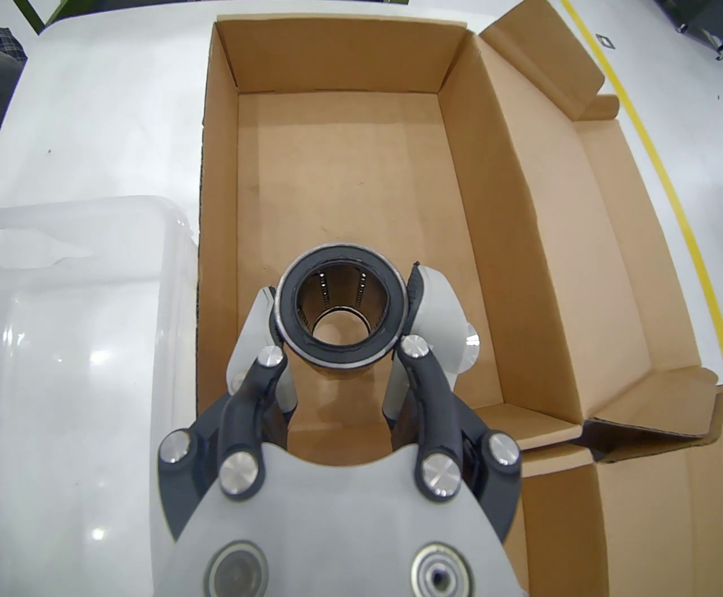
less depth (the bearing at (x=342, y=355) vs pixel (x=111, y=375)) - the bearing at (x=342, y=355)
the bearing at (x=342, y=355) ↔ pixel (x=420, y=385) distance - 35 millimetres
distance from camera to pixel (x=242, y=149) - 240 millimetres
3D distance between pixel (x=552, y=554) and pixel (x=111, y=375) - 340 millimetres
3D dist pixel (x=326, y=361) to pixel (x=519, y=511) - 219 millimetres
